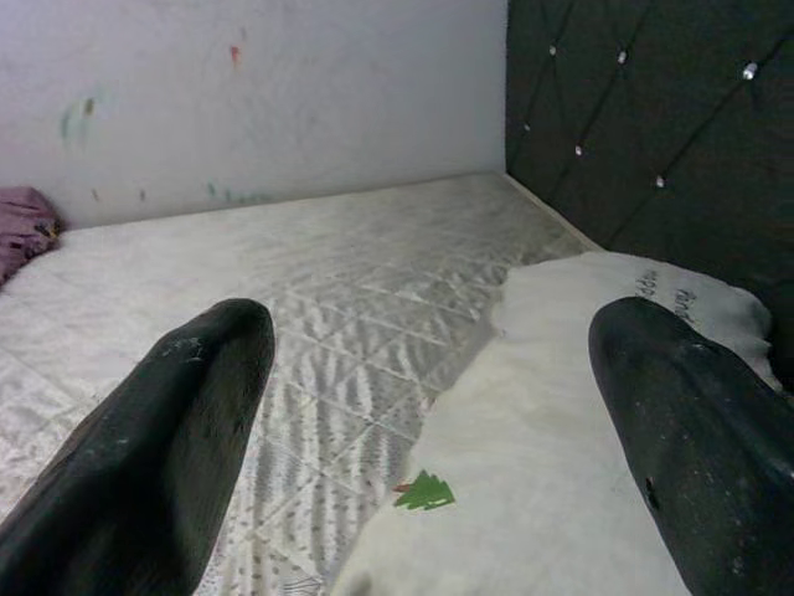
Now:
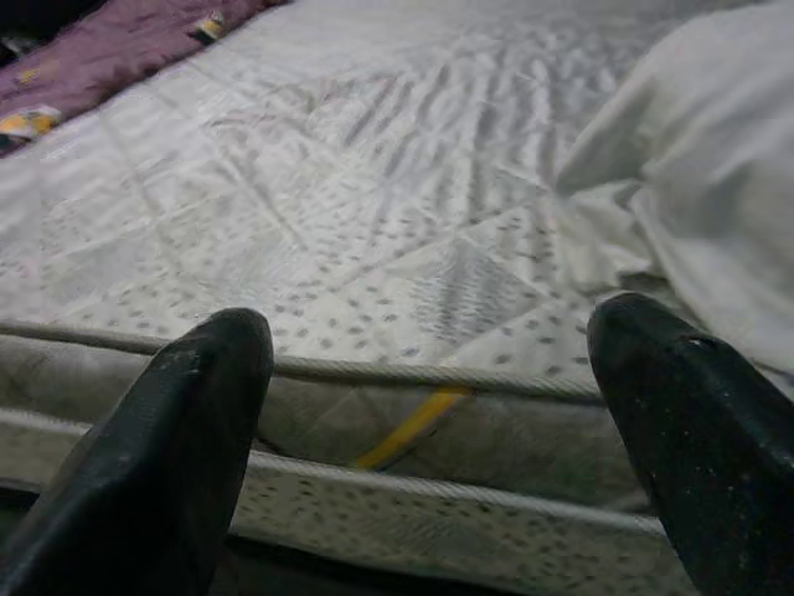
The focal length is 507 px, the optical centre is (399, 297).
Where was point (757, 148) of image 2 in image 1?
out of view
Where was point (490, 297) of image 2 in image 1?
out of view
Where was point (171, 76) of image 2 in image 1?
out of view
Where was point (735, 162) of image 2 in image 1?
out of view
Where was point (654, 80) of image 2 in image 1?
[369, 568]
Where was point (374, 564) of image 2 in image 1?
out of view
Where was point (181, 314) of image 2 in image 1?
out of view
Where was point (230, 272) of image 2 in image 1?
out of view
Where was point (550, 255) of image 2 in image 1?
out of view
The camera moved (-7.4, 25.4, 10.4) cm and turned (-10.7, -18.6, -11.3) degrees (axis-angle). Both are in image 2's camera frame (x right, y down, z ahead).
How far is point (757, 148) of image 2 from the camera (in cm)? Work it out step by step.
In image 1: out of view, so can't triangulate
Depth by eye ≈ 24.3 cm
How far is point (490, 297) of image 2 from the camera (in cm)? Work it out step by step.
In image 1: out of view, so can't triangulate
Depth by eye ≈ 31.8 cm
